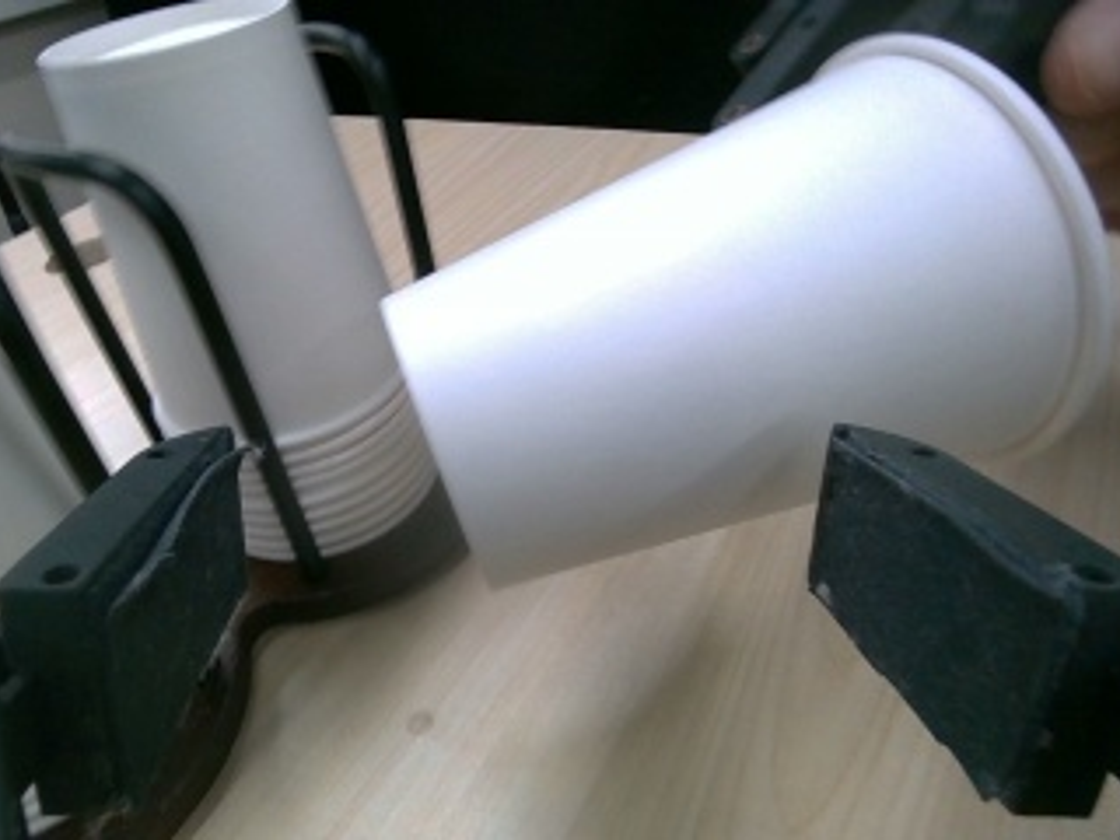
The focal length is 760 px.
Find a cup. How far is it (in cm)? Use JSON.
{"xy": [841, 271], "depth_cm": 10.4}
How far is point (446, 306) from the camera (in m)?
0.114
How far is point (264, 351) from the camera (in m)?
0.178
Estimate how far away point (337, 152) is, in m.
0.179
